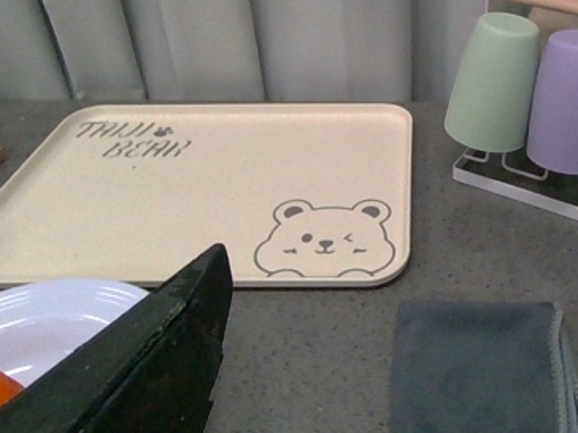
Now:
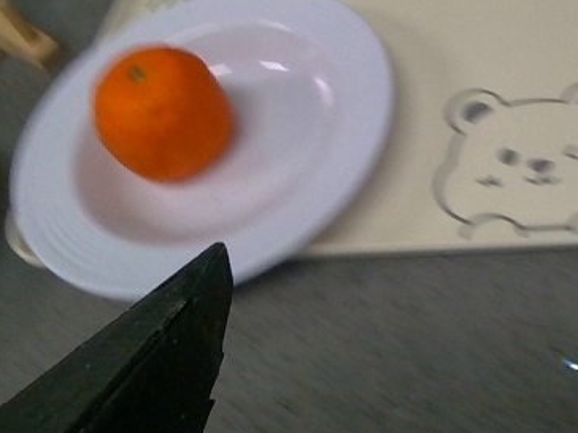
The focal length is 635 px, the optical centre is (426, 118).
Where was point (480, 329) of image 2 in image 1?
[262, 332]
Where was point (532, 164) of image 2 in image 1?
[321, 242]
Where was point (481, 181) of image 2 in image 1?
[286, 251]
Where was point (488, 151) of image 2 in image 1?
[295, 234]
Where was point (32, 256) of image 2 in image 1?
out of view
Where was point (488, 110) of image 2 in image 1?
[301, 211]
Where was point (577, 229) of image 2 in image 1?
[337, 277]
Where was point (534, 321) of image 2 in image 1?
[298, 329]
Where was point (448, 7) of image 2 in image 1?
[291, 151]
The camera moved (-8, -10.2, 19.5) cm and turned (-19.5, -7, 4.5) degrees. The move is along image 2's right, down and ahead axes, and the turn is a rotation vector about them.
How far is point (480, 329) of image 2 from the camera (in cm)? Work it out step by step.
Same point in image 1: (262, 332)
Lens distortion: small
With the camera's turn undone = (262, 332) rotated by (19.5, 7, -4.5) degrees = (357, 114)
Shift in y = 114 − 329 = -215 px
Pixels from centre = 114 − 118 = -4 px
Depth = (focal length × move down − pixels from centre × move ahead) ÷ shift = (635 × (-10.2) − (-4) × 19.5) ÷ (-215) = (-6477 − (-78)) ÷ (-215) = -6399 ÷ (-215) = 29.8 cm
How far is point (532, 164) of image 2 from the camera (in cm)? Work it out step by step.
Same point in image 1: (321, 242)
Lens distortion: small
With the camera's turn undone = (321, 242) rotated by (19.5, 7, -4.5) degrees = (402, 28)
Shift in y = 28 − 164 = -136 px
Pixels from centre = 28 − 118 = -90 px
Depth = (focal length × move down − pixels from centre × move ahead) ÷ shift = (635 × (-10.2) − (-90) × 19.5) ÷ (-136) = (-6477 − (-1755)) ÷ (-136) = -4722 ÷ (-136) = 34.7 cm
